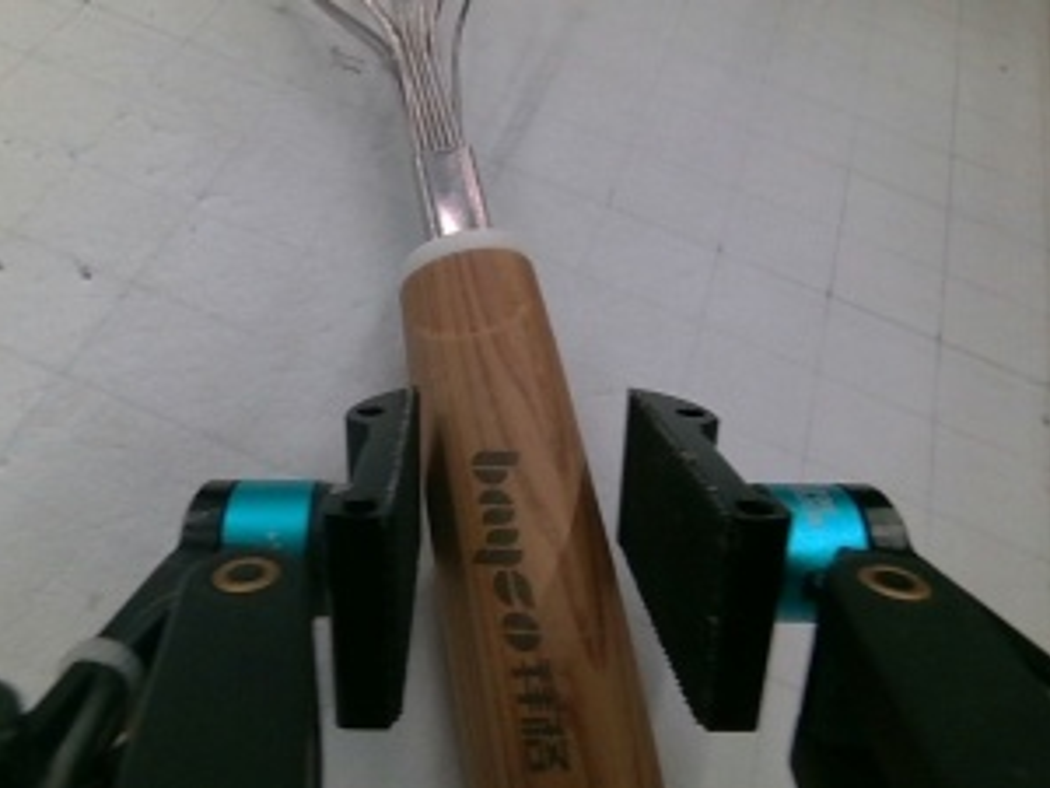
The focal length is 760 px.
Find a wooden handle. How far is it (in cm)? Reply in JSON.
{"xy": [551, 709], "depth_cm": 7.7}
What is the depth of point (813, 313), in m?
0.15
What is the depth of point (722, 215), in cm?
16.1
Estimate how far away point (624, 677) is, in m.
0.08
